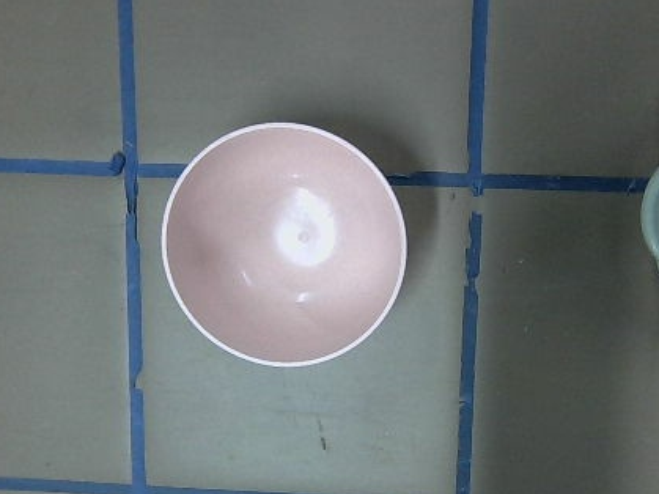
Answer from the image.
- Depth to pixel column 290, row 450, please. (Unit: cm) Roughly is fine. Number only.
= 54
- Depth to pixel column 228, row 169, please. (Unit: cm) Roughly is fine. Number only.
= 47
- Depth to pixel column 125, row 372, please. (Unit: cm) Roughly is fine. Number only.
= 55
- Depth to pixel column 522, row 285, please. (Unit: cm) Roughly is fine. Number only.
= 50
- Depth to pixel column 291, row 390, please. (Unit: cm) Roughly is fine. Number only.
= 53
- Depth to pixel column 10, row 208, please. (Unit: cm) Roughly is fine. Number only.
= 55
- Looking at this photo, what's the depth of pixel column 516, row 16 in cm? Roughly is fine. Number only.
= 48
